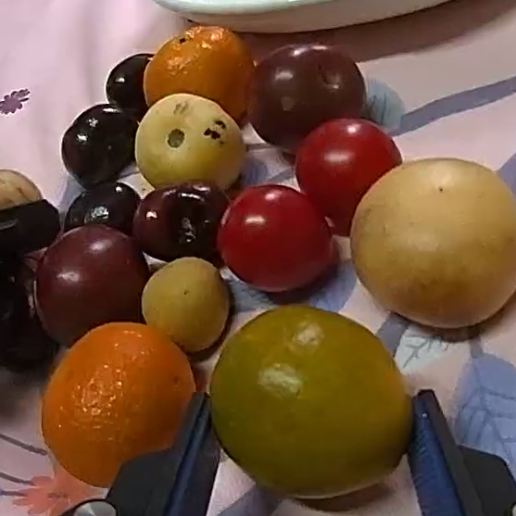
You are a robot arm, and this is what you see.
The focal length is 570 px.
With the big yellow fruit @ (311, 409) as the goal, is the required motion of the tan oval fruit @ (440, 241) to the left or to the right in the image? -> left
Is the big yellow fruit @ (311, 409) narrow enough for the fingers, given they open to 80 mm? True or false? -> true
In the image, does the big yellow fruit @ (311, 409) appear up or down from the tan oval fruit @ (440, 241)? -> down
